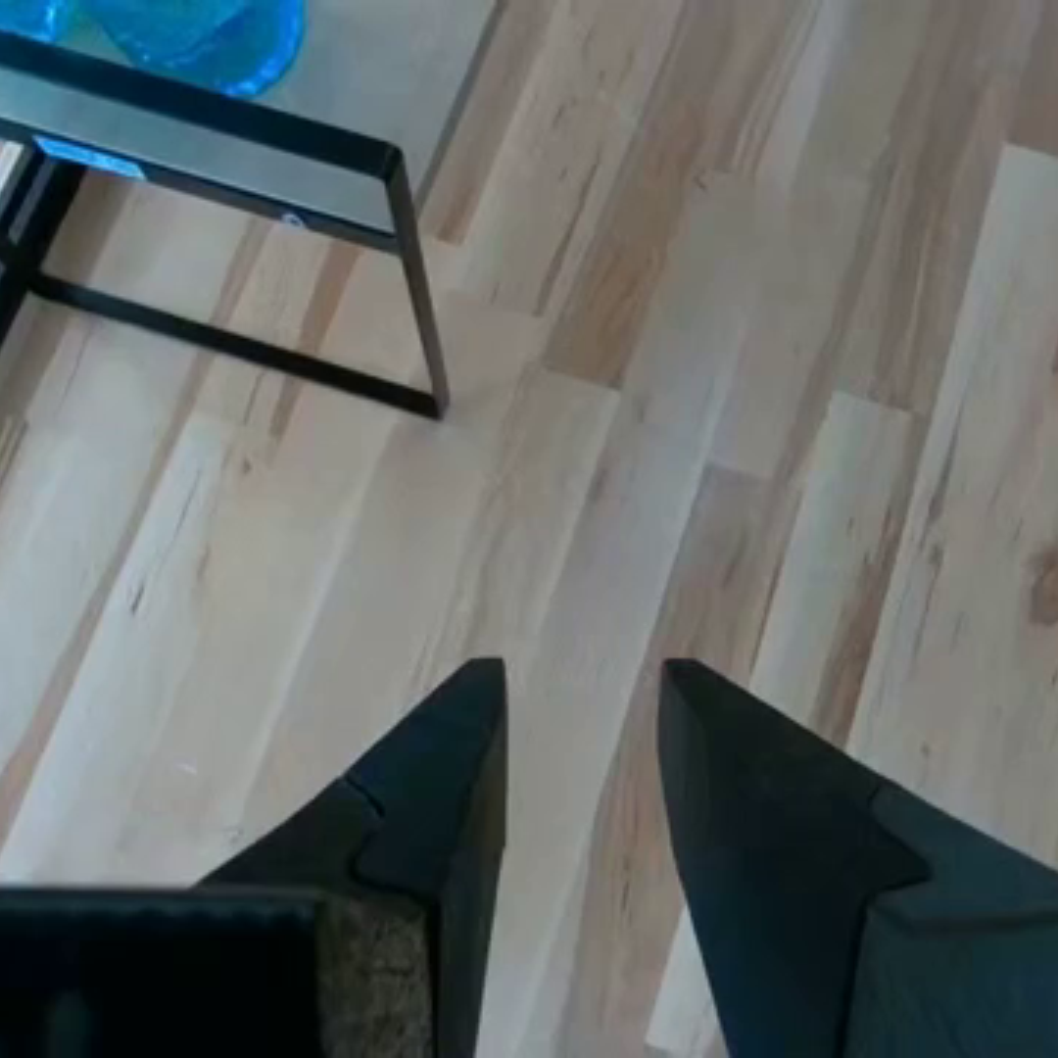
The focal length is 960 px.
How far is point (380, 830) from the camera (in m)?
0.066
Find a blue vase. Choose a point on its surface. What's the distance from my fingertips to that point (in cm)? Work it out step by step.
Where the fingertips would meet: pixel (596, 703), depth ≈ 11.0 cm
Blue vase: pixel (218, 45), depth ≈ 26.7 cm
Ahead = object depth - fingertip depth = 26.7 - 11.0 = 15.7 cm
Right of the fingertips ≈ -9.2 cm
Down from the fingertips ≈ -15.8 cm
Distance = √(ahead² + right² + down²) = √(15.7² + (-9.2)² + (-15.8)²) = 24.1 cm
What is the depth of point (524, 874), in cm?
37.7
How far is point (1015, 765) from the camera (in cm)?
37.9
